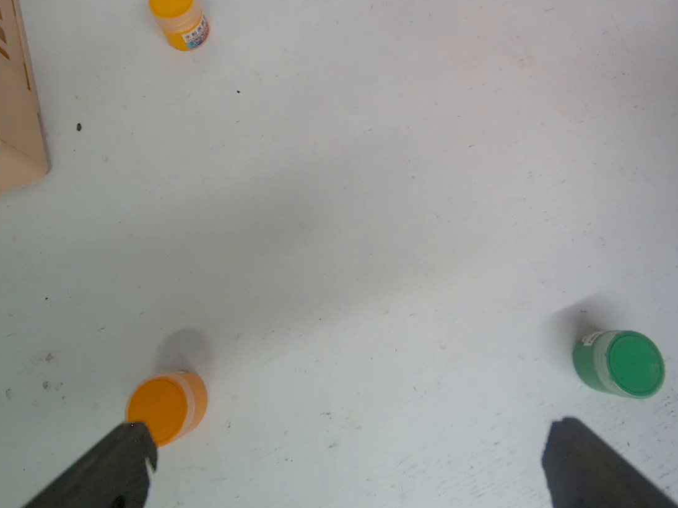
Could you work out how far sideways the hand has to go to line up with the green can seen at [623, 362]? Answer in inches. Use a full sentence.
The left/right displacement of the green can seen at [623, 362] relative to the tool tip is 5.8 inches to the right.
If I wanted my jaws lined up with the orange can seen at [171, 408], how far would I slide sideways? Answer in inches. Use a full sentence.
Relative to the jaws, the side-to-side position of the orange can seen at [171, 408] is 3.7 inches to the left.
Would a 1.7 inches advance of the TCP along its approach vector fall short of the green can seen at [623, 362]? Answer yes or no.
yes
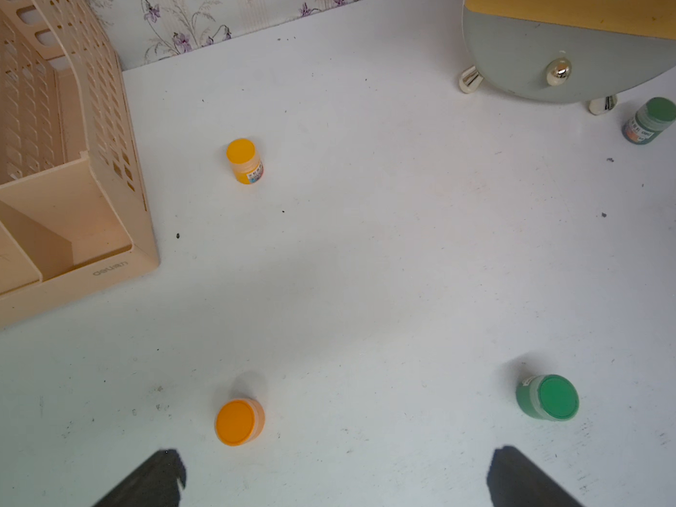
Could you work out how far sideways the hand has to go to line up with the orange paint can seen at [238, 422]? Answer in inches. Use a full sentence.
The left/right displacement of the orange paint can seen at [238, 422] relative to the tool tip is 3.1 inches to the left.
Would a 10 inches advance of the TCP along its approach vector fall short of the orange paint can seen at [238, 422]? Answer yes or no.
no
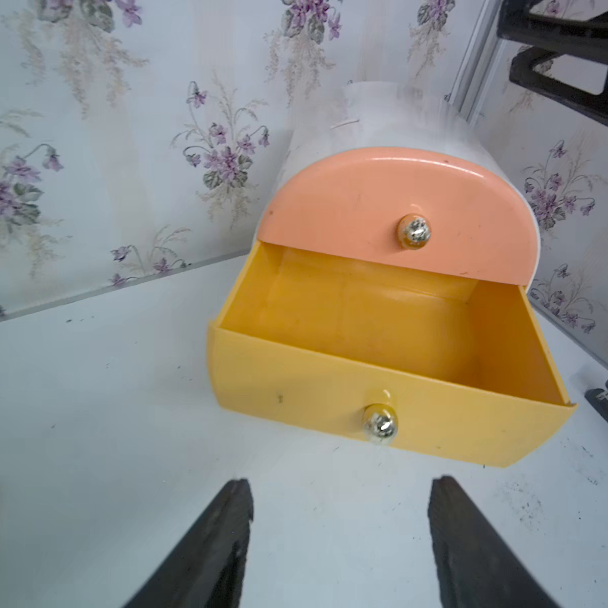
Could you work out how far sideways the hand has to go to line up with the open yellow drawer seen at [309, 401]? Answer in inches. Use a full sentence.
The left/right displacement of the open yellow drawer seen at [309, 401] relative to the tool tip is 0.8 inches to the left.
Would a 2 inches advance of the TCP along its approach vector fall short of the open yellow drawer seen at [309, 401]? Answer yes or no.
yes
